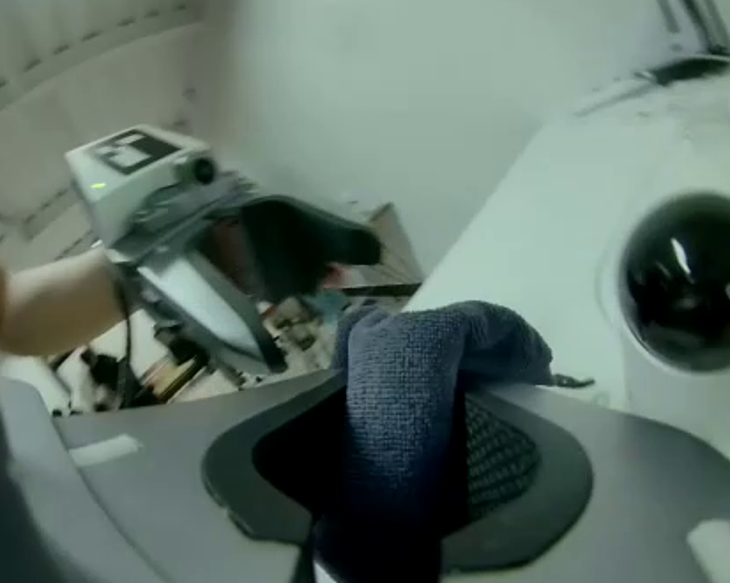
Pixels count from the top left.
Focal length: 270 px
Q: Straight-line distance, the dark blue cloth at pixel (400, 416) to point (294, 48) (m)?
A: As the crow flies, the dark blue cloth at pixel (400, 416) to point (294, 48) is 1.725 meters.
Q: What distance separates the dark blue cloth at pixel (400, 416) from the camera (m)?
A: Judging by eye, the dark blue cloth at pixel (400, 416) is 0.082 meters from the camera.
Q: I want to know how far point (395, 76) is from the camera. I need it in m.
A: Point (395, 76) is at a depth of 0.899 meters.
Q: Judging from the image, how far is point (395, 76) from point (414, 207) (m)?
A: Point (395, 76) and point (414, 207) are 0.688 meters apart.
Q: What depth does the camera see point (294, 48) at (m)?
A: The scene depth at point (294, 48) is 1.084 meters.
